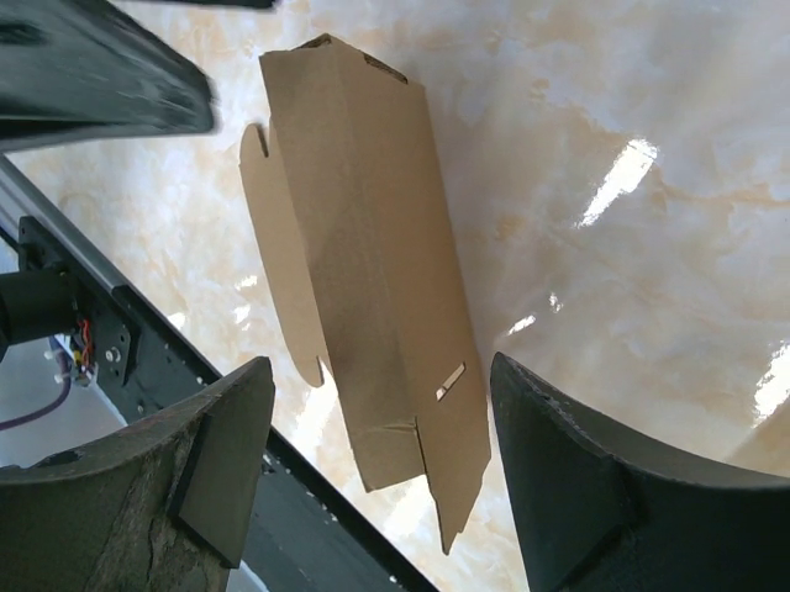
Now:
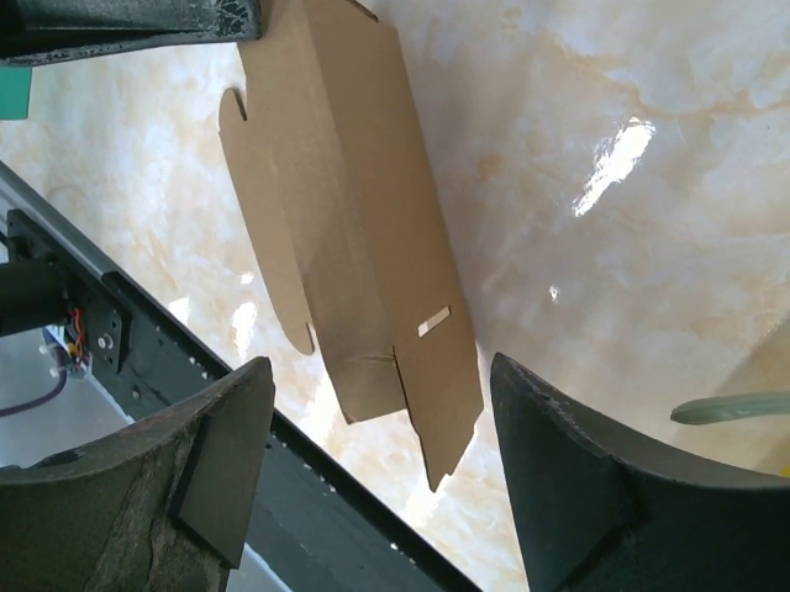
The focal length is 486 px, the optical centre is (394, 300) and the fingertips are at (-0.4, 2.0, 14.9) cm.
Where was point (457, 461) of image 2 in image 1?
[467, 516]
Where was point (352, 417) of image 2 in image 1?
[371, 485]
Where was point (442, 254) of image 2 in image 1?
[459, 309]
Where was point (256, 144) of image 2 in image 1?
[276, 180]
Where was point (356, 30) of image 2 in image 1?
[384, 82]
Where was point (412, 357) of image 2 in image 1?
[431, 421]
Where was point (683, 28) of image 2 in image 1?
[707, 117]
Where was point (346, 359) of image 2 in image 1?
[368, 430]
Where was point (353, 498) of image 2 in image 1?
[354, 529]
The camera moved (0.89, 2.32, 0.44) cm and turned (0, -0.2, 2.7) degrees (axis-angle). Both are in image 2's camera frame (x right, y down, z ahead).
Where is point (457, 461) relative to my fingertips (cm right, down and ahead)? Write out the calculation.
In image 1: (467, 516)
Lens distortion: small
Corrected for the turn = (467, 516) rotated by (0, 0.2, -2.7) degrees = (479, 512)
Disparity in y = 512 − 461 = 51 px
Pixels from centre = 512 − 300 = 212 px
Depth = (focal length × move down − pixels from centre × move ahead) ÷ disparity = (486 × 2.32 − 212 × 0.44) ÷ 51 = (1127.52 − 93.28) ÷ 51 = 1034.24 ÷ 51 = 20.3 cm
Right of the camera = (x − centre x) × depth ÷ focal length = (457 − 394) × 20.3 ÷ 486 = 2.6 cm
Down from the camera = (y − centre y) × depth ÷ focal length = (461 − 300) × 20.3 ÷ 486 = 6.7 cm
Offset = (right, down, depth) − fingertips = (2.6, 6.7, 20.3) − (-0.4, 2.0, 14.9) = (3.0, 4.7, 5.4) cm
Between the fingers? no
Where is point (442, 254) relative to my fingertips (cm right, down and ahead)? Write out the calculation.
In image 1: (459, 309)
Lens distortion: small
Corrected for the turn = (459, 309) rotated by (0, 0.2, -2.7) degrees = (461, 306)
Disparity in y = 306 − 254 = 52 px
Pixels from centre = 306 − 300 = 6 px
Depth = (focal length × move down − pixels from centre × move ahead) ÷ disparity = (486 × 2.32 − 6 × 0.44) ÷ 52 = (1127.52 − 2.64) ÷ 52 = 1124.88 ÷ 52 = 21.6 cm
Right of the camera = (x − centre x) × depth ÷ focal length = (442 − 394) × 21.6 ÷ 486 = 2.1 cm
Down from the camera = (y − centre y) × depth ÷ focal length = (254 − 300) × 21.6 ÷ 486 = -2.0 cm
Offset = (right, down, depth) − fingertips = (2.1, -2.0, 21.6) − (-0.4, 2.0, 14.9) = (2.5, -4.0, 6.7) cm
Between the fingers? no
